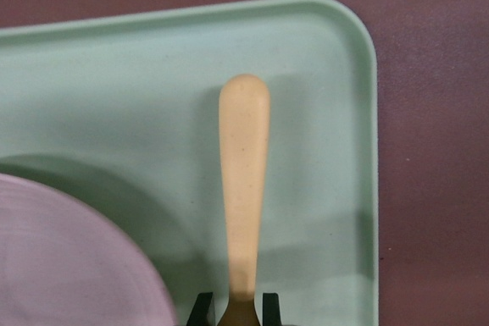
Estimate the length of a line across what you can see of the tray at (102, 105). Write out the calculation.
Real size ≈ 17.4 cm
Edges: (180, 9), (182, 318)
Size in pixels = √((182 - 180)² + (318 - 9)²) = 309 px
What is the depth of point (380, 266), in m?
0.20
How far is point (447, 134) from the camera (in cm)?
17.9
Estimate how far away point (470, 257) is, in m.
0.20
